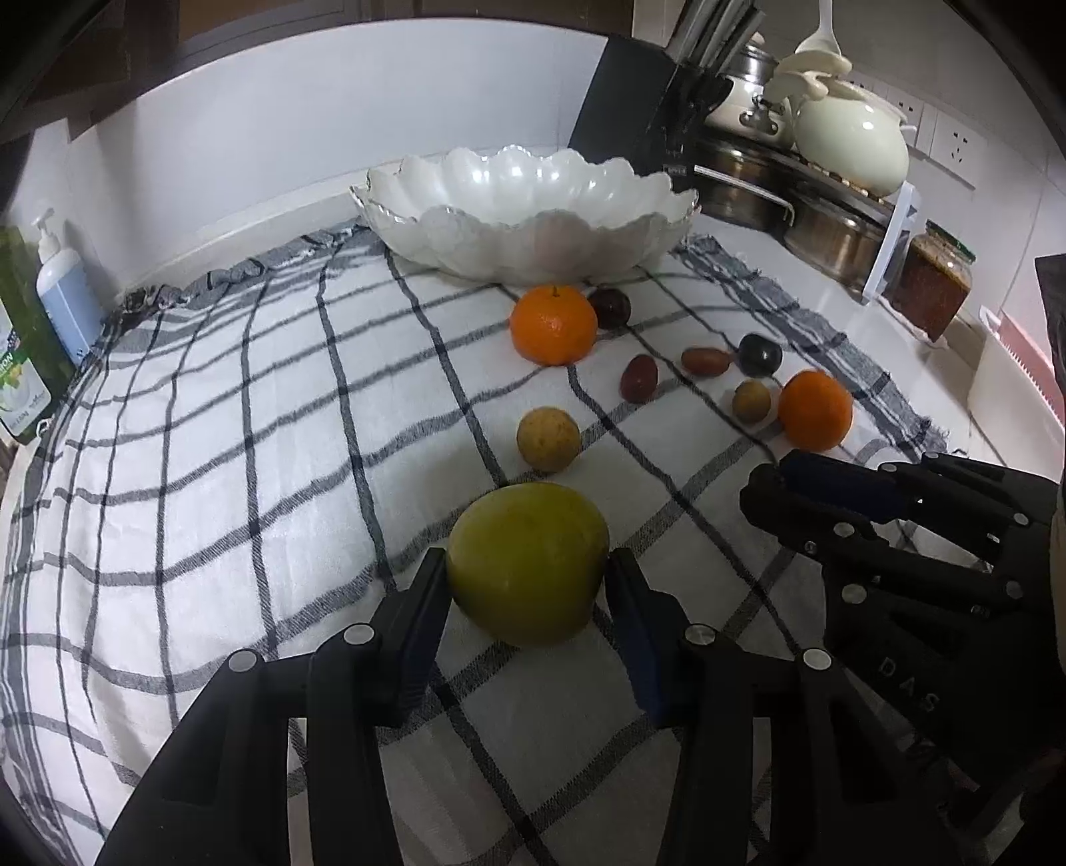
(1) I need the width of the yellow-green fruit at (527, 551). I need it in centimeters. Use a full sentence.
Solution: From the image, the width of the yellow-green fruit at (527, 551) is estimated at 4.1cm.
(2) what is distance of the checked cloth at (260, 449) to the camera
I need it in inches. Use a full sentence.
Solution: The depth of the checked cloth at (260, 449) is 6.9in.
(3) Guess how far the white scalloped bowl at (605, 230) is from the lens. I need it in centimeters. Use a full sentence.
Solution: From the lens, the white scalloped bowl at (605, 230) is about 20.9cm away.
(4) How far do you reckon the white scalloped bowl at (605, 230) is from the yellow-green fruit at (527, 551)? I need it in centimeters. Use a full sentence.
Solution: Between the white scalloped bowl at (605, 230) and the yellow-green fruit at (527, 551), the distance is 19.6cm.
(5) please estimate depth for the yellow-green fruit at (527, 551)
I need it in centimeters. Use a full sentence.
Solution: Seen from the camera, the yellow-green fruit at (527, 551) lies at a depth of 9.5cm.
